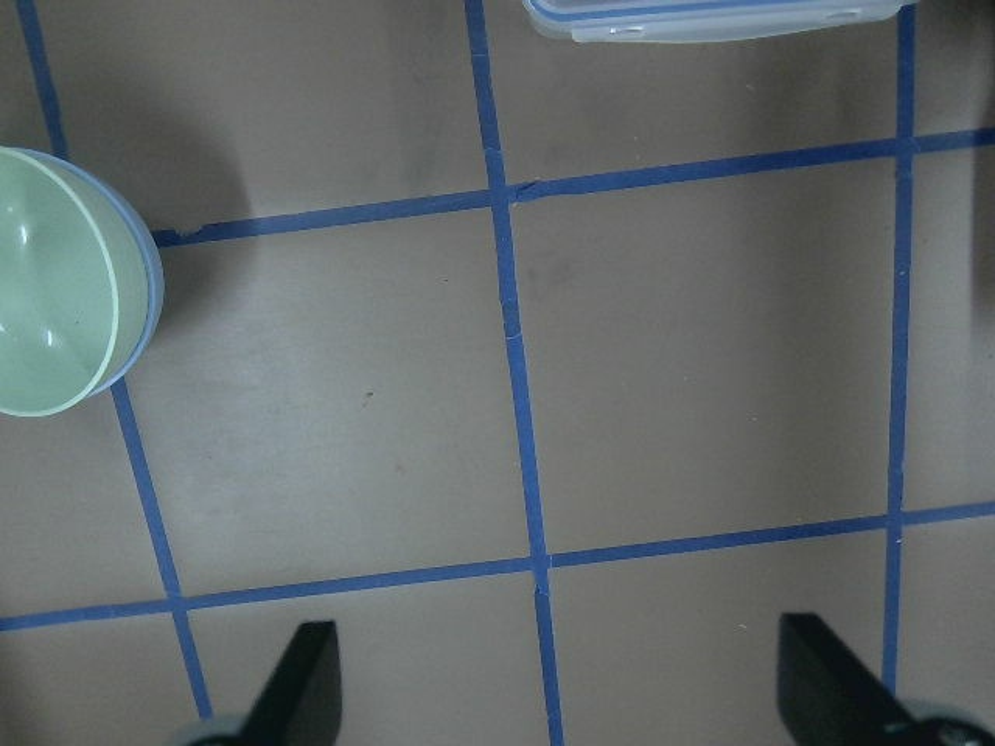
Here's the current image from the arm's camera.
Q1. Please tell me how far I should go up or down in the end effector's frame to center on the green bowl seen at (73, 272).
a) down by 8.7cm b) up by 8.7cm
A1. b

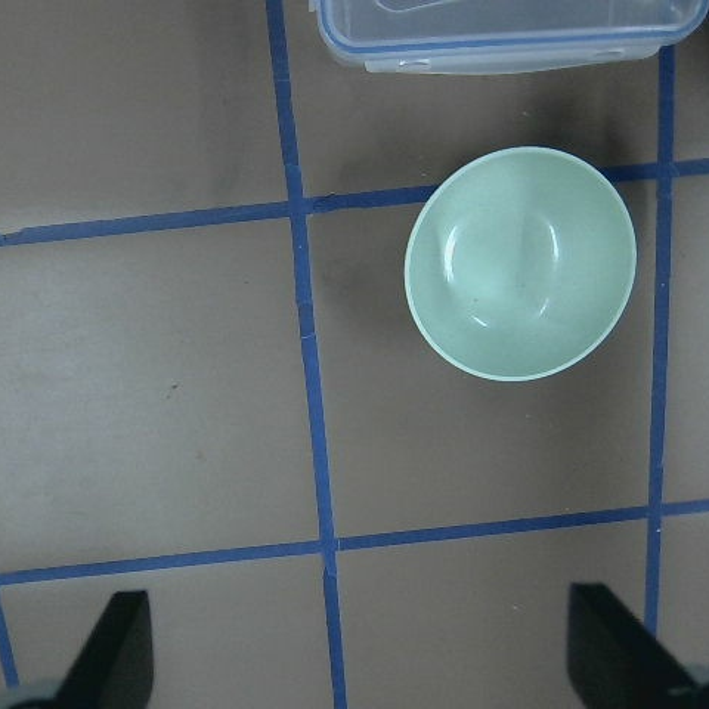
Q2. Please tell me how far I should go up or down in the end effector's frame to center on the green bowl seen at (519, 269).
a) up by 8.1cm b) down by 8.1cm
A2. a

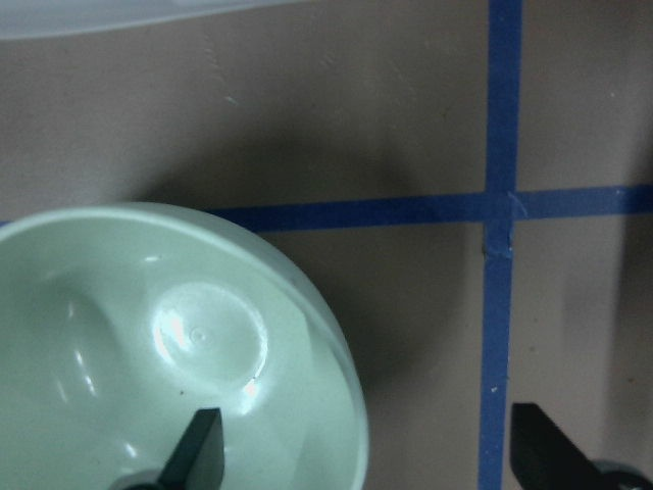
Q3. Please tell me how far I should go up or down in the end effector's frame to center on the green bowl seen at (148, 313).
a) up by 2.8cm b) down by 2.8cm
A3. a

